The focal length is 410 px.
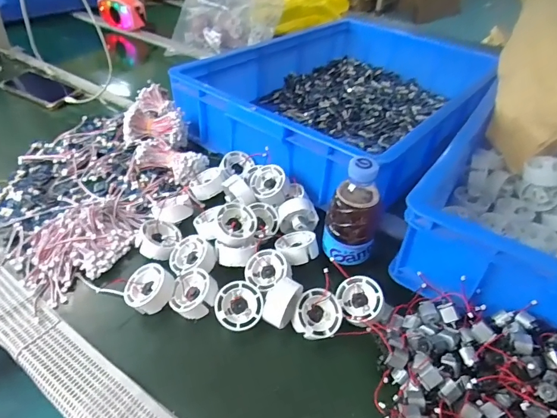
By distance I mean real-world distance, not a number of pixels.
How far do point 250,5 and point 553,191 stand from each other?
872mm

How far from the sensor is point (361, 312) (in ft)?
1.550

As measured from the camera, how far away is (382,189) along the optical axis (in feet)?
2.035

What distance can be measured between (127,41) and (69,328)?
1.045m

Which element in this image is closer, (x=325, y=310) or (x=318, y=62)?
(x=325, y=310)

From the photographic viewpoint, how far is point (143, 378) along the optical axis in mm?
440

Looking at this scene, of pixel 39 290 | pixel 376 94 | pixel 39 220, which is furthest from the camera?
pixel 376 94

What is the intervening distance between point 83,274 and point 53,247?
57mm

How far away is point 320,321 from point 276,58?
2.064 ft

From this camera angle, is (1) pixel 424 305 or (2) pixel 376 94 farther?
(2) pixel 376 94

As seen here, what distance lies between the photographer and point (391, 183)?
1.996ft

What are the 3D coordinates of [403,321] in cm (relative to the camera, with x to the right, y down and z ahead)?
(14.4, 13.0, 46.9)

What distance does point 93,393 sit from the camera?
1.353 feet

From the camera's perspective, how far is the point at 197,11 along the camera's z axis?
1143mm

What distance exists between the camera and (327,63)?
41.46 inches

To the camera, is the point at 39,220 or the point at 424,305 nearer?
the point at 424,305

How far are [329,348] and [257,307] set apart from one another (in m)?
0.092

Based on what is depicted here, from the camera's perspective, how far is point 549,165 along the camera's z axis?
1.958 feet

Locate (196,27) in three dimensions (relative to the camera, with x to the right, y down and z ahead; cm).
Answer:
(-23.3, -51.2, 115.1)

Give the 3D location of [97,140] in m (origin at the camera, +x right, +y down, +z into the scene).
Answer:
(-0.316, -0.119, 0.713)

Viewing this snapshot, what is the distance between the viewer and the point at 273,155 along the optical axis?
623mm

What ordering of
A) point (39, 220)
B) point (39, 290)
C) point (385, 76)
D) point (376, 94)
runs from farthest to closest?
point (385, 76), point (376, 94), point (39, 220), point (39, 290)

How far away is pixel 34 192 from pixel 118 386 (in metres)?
0.358
